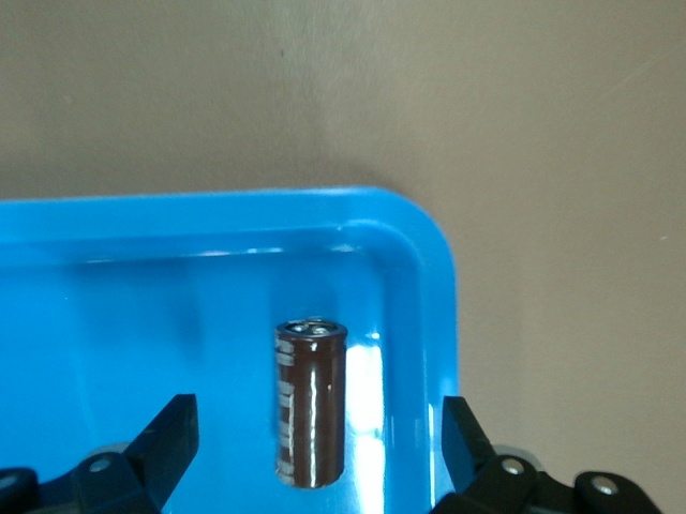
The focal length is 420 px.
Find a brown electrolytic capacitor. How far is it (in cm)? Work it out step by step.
Location: (312, 402)
Opposite edges: (278, 403), (345, 403)
Apparent size = 345 - 278 = 67 px
True size ~ 2.7 cm
Depth = focal length * true size / apparent size = 420 * 2.7 / 67 = 16.9 cm
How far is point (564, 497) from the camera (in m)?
0.10
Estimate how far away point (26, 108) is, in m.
0.17
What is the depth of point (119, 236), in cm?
14.2
